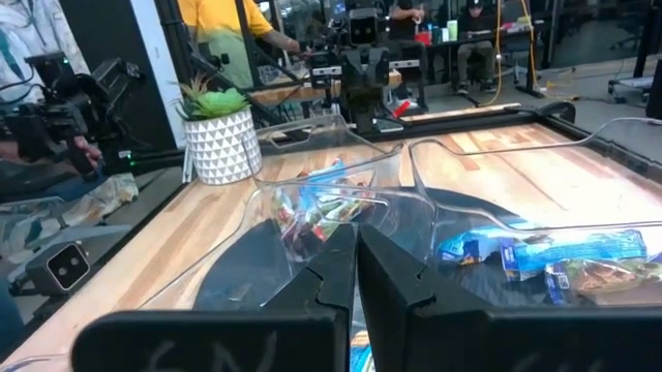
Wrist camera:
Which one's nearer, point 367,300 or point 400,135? point 367,300
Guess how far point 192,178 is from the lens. 69.2cm from the camera.
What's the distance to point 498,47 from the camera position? Depth: 387.0cm.
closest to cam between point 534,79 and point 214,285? The closer one is point 214,285.
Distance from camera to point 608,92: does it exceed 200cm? Yes.
